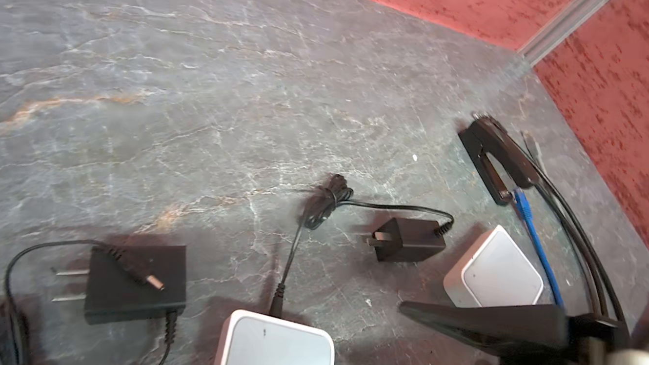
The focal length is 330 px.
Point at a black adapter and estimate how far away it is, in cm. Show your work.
Pixel: (405, 239)
Endpoints: (369, 239), (444, 239)
Size in pixels = 444 − 369 = 75 px
Physical size ≈ 6.4 cm
Distance from the camera = focal length × physical size ÷ size in pixels = 330 × 6.4 ÷ 75 = 28.2 cm
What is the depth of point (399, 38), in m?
0.500
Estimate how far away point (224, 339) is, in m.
0.189
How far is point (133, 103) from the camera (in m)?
0.257
